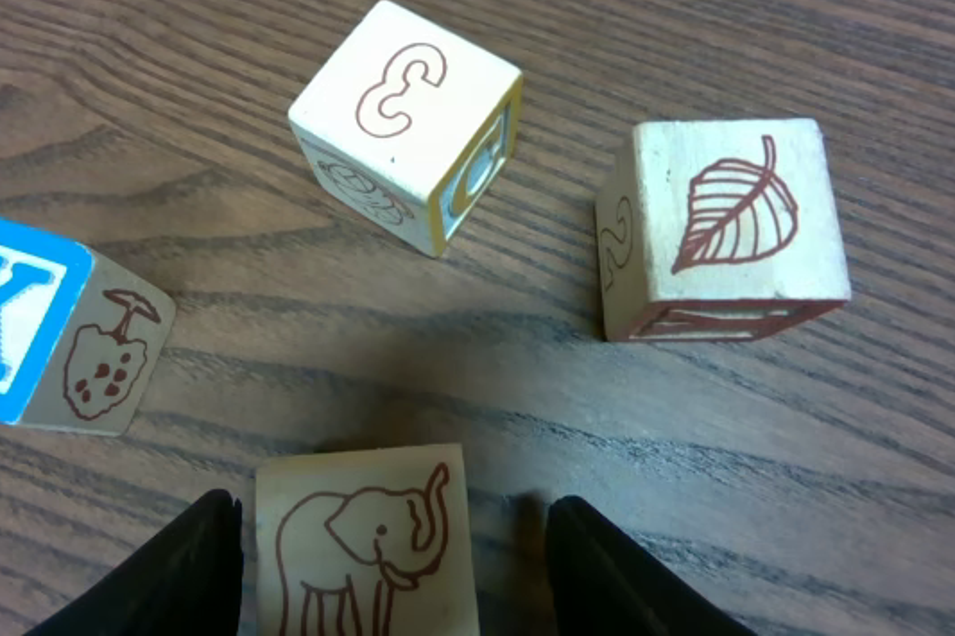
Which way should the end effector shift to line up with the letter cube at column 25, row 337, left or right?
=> Left
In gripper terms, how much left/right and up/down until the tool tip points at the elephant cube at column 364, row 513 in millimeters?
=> Left 6 mm, up 12 mm
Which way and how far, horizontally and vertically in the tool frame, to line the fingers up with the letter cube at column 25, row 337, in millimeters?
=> Left 61 mm, up 29 mm
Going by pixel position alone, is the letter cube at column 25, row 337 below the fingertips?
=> No
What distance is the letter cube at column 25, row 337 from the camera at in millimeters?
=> About 92 mm
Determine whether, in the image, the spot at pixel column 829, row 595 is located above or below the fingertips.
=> Below
